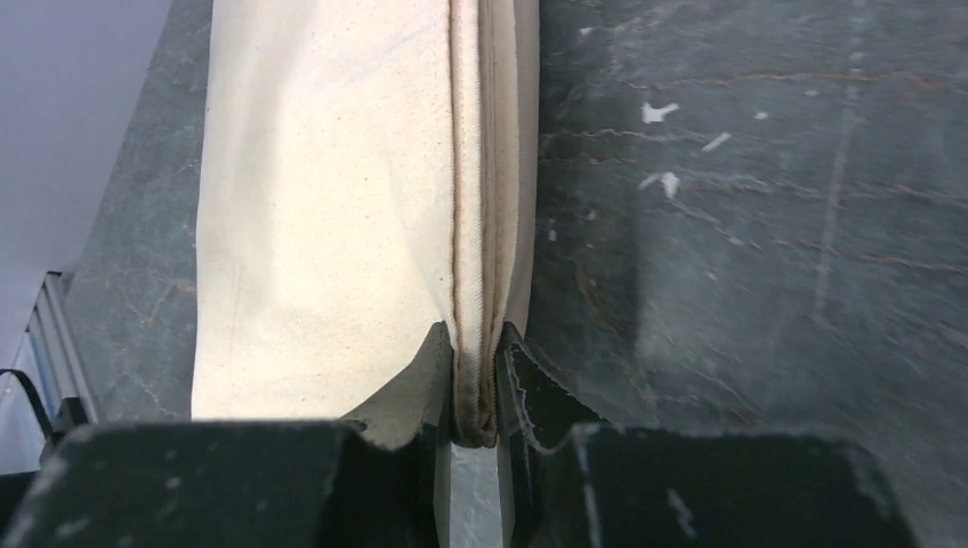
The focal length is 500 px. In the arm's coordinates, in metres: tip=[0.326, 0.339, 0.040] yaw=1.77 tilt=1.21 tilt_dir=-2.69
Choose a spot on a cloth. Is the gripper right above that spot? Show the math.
Cloth: at (371, 153)
Spot straight below the gripper: (525, 340)
Error right in the image ≈ -0.026 m
Error up in the image ≈ 0.057 m
Image right, in the arm's axes = (cos(yaw), sin(yaw)) = (cos(1.77), sin(1.77)) = (-0.198, 0.980)
Image up, in the arm's axes = (-sin(yaw), cos(yaw)) = (-0.980, -0.198)
Move = error right × image right + error up × image up = -0.026 × (-0.198, 0.980) + 0.057 × (-0.980, -0.198) = (-0.051, -0.037) m
Goal = tip + move = (0.326, 0.339) + (-0.051, -0.037) = (0.275, 0.302) m
Length of the move = √((-0.051)² + (-0.037)²) = 0.063 m
Lined up (within 0.02 m)? 0.063 ≥ 0.02, so no
